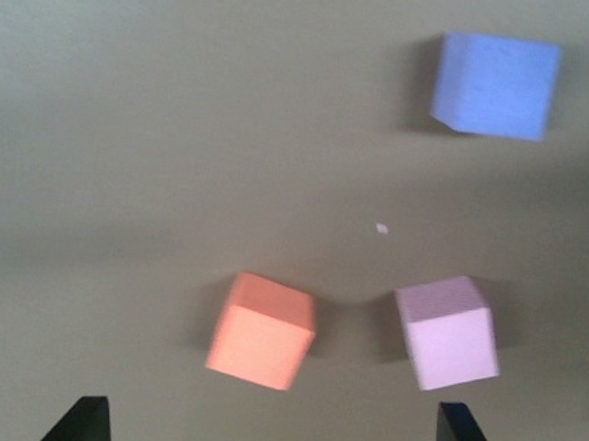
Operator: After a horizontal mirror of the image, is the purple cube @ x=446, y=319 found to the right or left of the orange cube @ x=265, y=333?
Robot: Left.
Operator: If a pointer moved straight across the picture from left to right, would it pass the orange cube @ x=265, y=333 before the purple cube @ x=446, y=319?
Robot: Yes.
